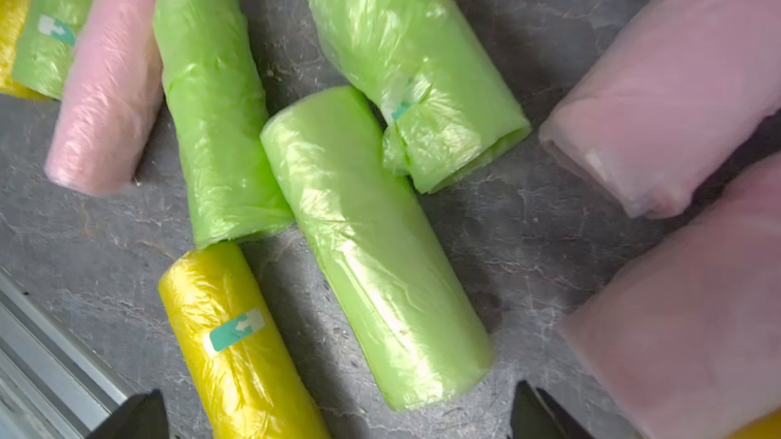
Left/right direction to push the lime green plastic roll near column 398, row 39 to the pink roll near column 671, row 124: right.
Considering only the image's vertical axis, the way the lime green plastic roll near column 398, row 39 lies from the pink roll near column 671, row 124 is up.
